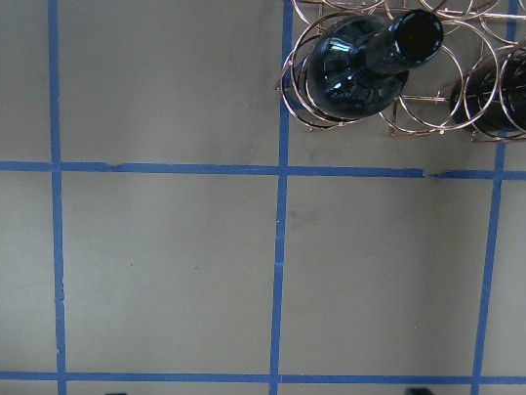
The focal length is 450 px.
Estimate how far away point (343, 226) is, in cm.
49.9
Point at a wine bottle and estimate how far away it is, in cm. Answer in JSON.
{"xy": [360, 61], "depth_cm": 28.6}
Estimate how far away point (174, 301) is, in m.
0.51
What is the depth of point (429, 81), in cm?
47.8
